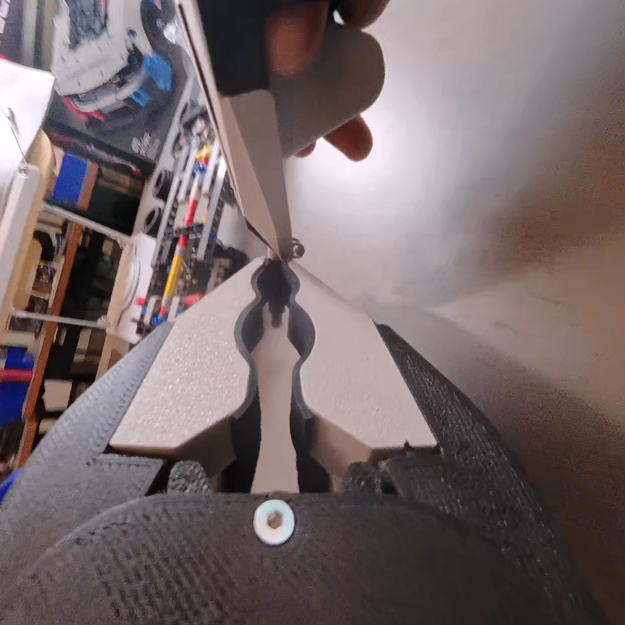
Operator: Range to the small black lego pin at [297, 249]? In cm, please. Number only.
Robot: 14.4
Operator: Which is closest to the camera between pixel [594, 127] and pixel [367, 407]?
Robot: pixel [367, 407]
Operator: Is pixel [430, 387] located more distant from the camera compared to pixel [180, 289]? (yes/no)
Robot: no
